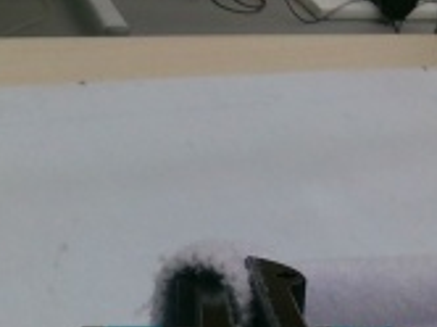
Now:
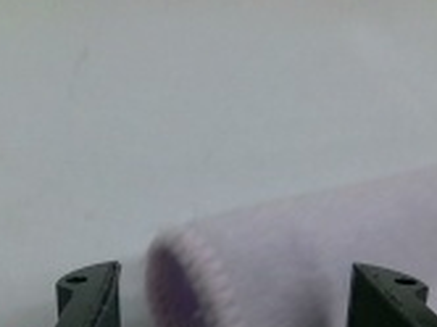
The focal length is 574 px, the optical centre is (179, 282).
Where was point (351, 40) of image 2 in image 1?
[311, 206]
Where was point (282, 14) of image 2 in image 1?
[247, 184]
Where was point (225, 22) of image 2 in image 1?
[194, 198]
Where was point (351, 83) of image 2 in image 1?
[313, 252]
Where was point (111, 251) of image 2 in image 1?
out of view
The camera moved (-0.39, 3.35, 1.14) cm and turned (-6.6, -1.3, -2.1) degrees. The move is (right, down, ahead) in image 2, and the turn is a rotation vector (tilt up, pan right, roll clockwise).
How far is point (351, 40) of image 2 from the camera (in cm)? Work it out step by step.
Same point in image 1: (311, 206)
Lens distortion: small
With the camera's turn undone = (311, 206) rotated by (6.6, 1.3, 2.1) degrees = (332, 142)
Shift in y = 142 - 40 = 102 px
Pixels from centre = 142 - 282 = -140 px
Depth = (focal length · move down - pixels from centre · move ahead) / shift = (574 · 3.35 - (-140) · 1.14) / 102 = (1922.9 - (-159.6)) / 102 = 2082.5 / 102 = 20.4 cm
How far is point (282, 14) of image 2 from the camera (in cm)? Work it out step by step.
Same point in image 1: (247, 184)
Lens distortion: small
With the camera's turn undone = (247, 184) rotated by (6.6, 1.3, 2.1) degrees = (267, 117)
Shift in y = 117 - 14 = 103 px
Pixels from centre = 117 - 282 = -165 px
Depth = (focal length · move down - pixels from centre · move ahead) / shift = (574 · 3.35 - (-165) · 1.14) / 103 = (1922.9 - (-188.1)) / 103 = 2111 / 103 = 20.5 cm
